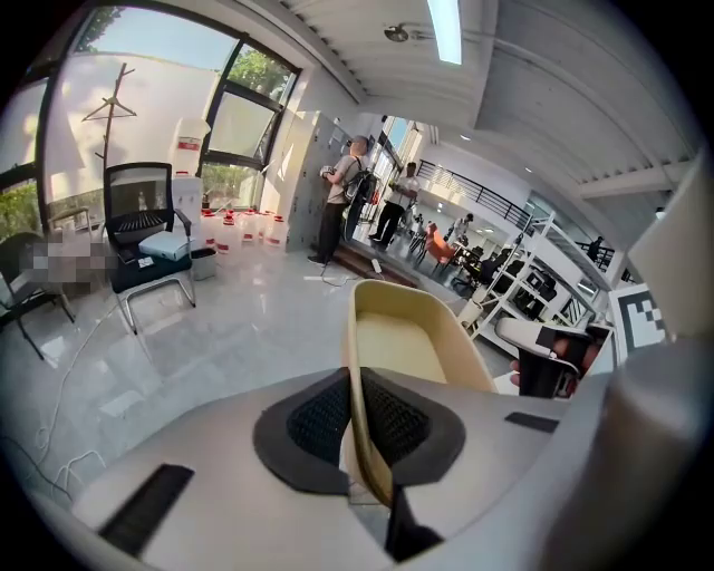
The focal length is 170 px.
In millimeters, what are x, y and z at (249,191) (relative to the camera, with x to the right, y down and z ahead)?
(-1495, -1413, 2025)

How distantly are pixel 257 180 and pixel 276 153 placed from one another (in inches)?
18.86

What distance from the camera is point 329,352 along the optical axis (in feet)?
3.824

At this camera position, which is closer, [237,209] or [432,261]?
[237,209]

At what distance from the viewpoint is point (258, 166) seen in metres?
1.811

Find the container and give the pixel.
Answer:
(406, 336)

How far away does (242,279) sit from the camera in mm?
1437

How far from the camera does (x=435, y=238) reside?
294.0cm

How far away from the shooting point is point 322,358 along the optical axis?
43.48 inches

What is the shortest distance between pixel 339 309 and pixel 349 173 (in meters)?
1.515

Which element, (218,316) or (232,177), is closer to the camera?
(218,316)

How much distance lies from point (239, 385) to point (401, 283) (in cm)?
224.4

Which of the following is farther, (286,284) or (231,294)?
(286,284)

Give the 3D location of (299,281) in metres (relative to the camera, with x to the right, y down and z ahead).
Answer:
(-0.566, -0.068, 1.763)

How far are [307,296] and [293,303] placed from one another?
7.70 inches

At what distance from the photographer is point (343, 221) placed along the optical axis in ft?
6.755

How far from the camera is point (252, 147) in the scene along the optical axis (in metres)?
1.637

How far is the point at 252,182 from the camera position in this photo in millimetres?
1978
